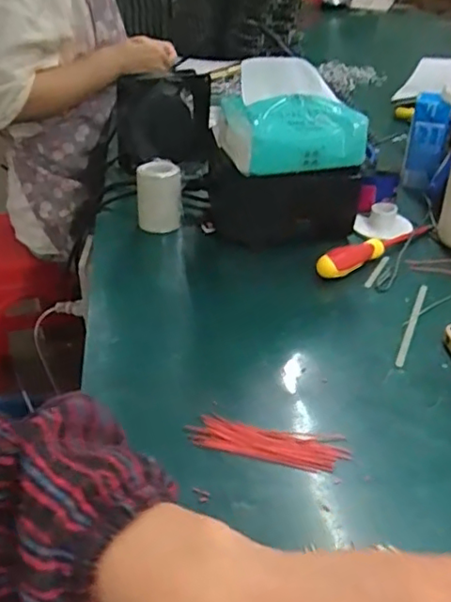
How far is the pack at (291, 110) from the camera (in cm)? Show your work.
Edges: (213, 127), (368, 127)
Actual span across the line of sight: about 14.4 cm
Apparent span = 368 - 213 = 155 px
Focal length: about 600 px
Depth = focal length * actual span / apparent span = 600 * 14.4 / 155 = 55.7 cm
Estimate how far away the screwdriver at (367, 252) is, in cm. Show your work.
Edges: (322, 278), (429, 224)
Actual span across the line of sight: about 12.1 cm
Apparent span = sqrt((429 - 322)^2 + (278 - 224)^2) = 120 px
Depth = focal length * actual span / apparent span = 600 * 12.1 / 120 = 60.5 cm
